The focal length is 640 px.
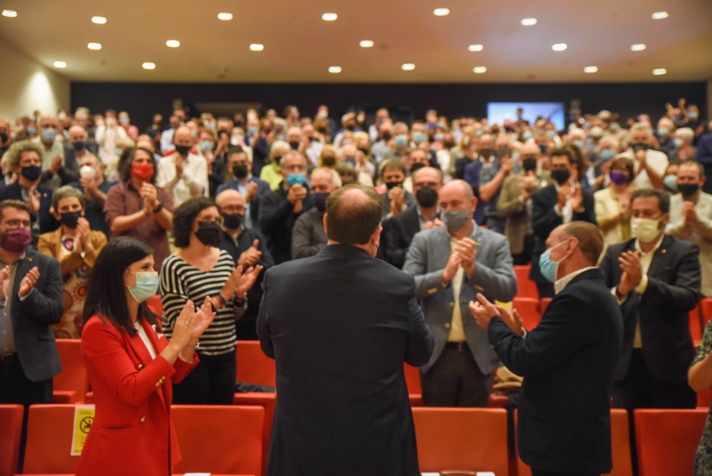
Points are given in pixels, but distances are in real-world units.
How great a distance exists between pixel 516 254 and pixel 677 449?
2.69m

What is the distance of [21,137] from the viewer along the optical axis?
510 centimetres

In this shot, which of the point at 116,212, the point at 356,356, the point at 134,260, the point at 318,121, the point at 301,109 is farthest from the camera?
the point at 301,109

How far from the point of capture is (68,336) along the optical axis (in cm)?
371

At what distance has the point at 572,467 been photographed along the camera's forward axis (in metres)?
2.13

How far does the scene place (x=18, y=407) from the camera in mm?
2629

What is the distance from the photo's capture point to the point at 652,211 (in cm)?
336

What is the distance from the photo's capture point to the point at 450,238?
3.17m

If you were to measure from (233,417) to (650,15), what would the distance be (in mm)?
9228

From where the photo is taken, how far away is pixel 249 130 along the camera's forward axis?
30.3 feet

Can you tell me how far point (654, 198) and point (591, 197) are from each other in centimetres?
142

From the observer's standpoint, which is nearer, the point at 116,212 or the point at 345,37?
the point at 116,212

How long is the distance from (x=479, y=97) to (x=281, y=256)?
11.8m

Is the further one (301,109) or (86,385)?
(301,109)

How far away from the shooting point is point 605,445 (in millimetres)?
2170

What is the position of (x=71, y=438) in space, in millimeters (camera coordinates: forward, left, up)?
(2637, 1173, -823)

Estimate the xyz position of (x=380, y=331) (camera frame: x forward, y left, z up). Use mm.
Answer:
(1771, -67, -258)

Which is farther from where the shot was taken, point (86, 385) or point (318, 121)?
point (318, 121)

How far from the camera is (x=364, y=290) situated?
5.83 feet

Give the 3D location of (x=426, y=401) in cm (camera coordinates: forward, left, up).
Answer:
(302, -33, -77)

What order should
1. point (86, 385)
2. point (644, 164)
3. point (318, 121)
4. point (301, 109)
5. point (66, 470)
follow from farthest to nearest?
point (301, 109)
point (318, 121)
point (644, 164)
point (86, 385)
point (66, 470)

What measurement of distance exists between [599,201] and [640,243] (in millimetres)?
1473

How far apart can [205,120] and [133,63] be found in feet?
12.4
